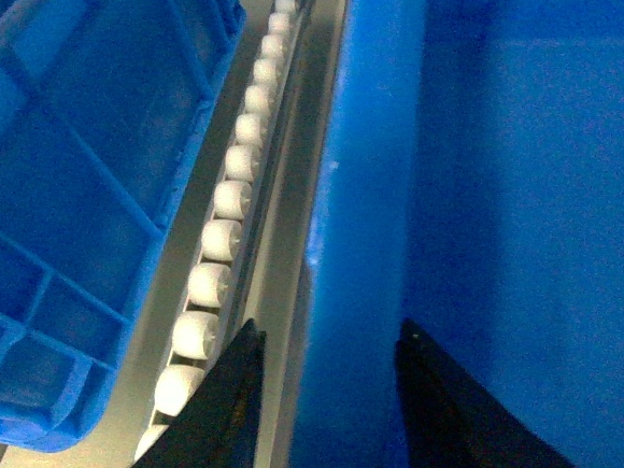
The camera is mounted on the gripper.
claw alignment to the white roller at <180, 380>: Left: 7.7cm, down: 14.1cm
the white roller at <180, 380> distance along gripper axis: 11.1cm
